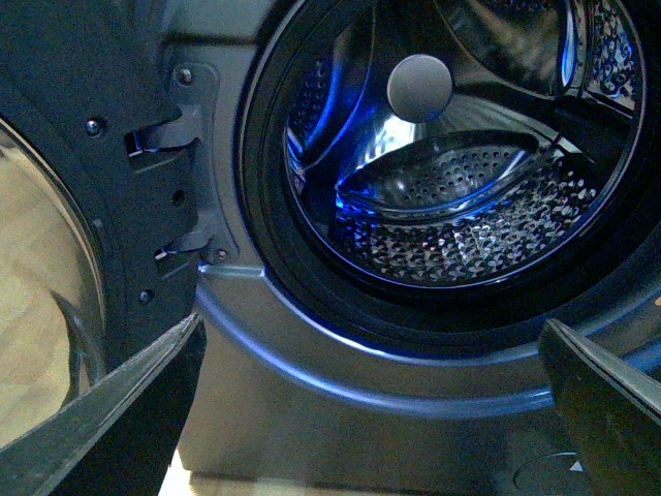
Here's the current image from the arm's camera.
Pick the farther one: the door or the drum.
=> drum
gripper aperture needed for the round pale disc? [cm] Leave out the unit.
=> 11.4
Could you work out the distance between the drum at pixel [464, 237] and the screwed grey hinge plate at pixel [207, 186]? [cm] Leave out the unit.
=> 40.3
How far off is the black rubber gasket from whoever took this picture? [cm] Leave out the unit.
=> 35.0
